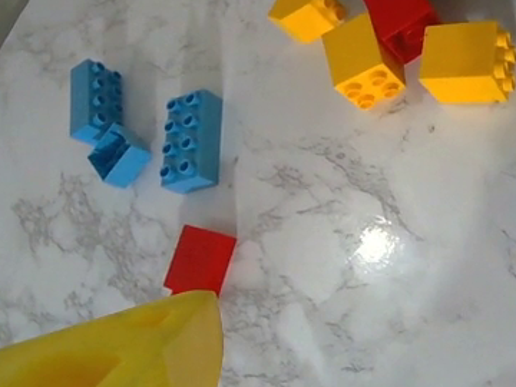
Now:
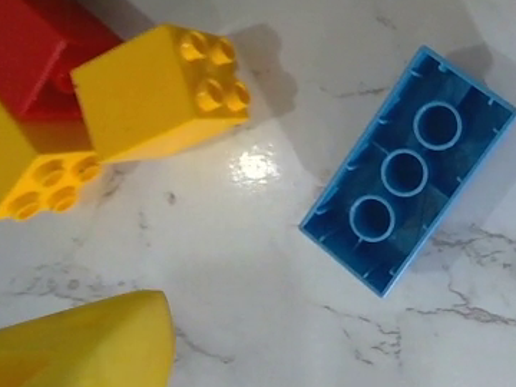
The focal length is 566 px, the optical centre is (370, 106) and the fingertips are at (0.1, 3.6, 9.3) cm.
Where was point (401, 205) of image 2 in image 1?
out of view
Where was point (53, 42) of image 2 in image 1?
[423, 8]
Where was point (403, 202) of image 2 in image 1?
out of view
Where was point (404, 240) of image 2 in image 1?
out of view
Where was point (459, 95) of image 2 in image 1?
out of view
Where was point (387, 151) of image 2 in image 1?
out of view
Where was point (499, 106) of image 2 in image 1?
out of view
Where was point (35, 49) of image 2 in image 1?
[409, 8]
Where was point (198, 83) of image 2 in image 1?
[499, 60]
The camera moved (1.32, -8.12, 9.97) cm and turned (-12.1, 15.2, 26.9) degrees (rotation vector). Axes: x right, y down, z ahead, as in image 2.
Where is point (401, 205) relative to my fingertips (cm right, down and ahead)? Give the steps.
Same point in image 1: out of view, so can't triangulate
Depth by eye ≈ 15.9 cm
Right of the camera = (x − centre x) × depth / focal length = (401 − 370) × 15.9 / 566 = 0.9 cm
Down from the camera = (y − centre y) × depth / focal length = (205 − 106) × 15.9 / 566 = 2.8 cm
From the fingertips = (right, down, depth) − fingertips = (0.9, 2.8, 15.9) − (0.1, 3.6, 9.3) = (0.8, -0.8, 6.6) cm
Between the fingers? no
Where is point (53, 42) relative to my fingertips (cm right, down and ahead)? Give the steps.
Same point in image 1: (423, 8)
Lens distortion: small
Corrected for the turn = (423, 8) rotated by (12.1, -15.2, -26.9) degrees = (191, -100)
Parallax in y = -100 − 42 = -142 px
Pixels from centre = -100 − 106 = -206 px
Depth = (focal length × move down − pixels from centre × move ahead) / parallax = (566 × (-8.12) − (-206) × 9.97) / (-142) = (-4595.92 − (-2053.82)) / (-142) = -2542.1 / (-142) = 17.9 cm
Right of the camera = (x − centre x) × depth / focal length = (53 − 370) × 17.9 / 566 = -10.0 cm
Down from the camera = (y − centre y) × depth / focal length = (42 − 106) × 17.9 / 566 = -2.0 cm
From the fingertips = (right, down, depth) − fingertips = (-10.0, -2.0, 17.9) − (0.1, 3.6, 9.3) = (-10.1, -5.6, 8.6) cm
Between the fingers? no
